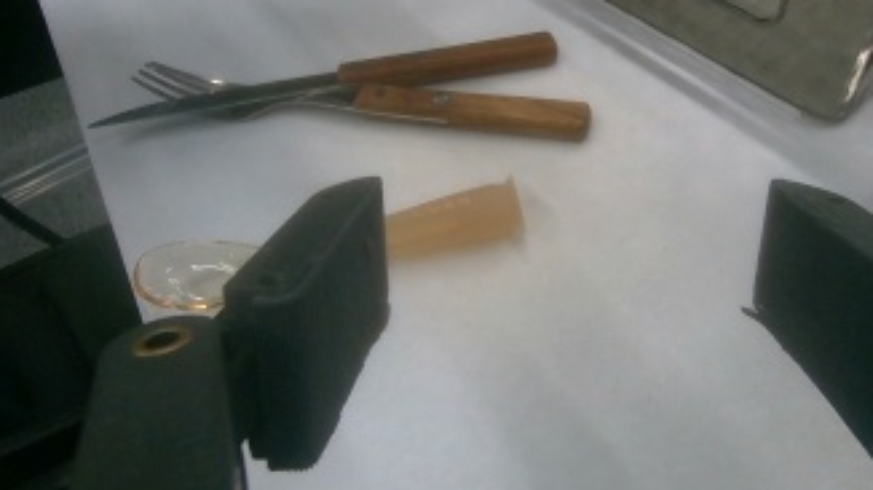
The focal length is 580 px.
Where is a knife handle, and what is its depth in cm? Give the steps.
Position in the image: (534, 116)
Edges: (354, 97), (589, 123)
Apparent size = sqrt((589 - 354)**2 + (123 - 97)**2) = 236 px
Physical size ~ 9.8 cm
Depth = focal length * physical size / apparent size = 580 * 9.8 / 236 = 24.1 cm
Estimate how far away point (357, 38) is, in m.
0.29
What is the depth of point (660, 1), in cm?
26.1
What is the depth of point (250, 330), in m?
0.07
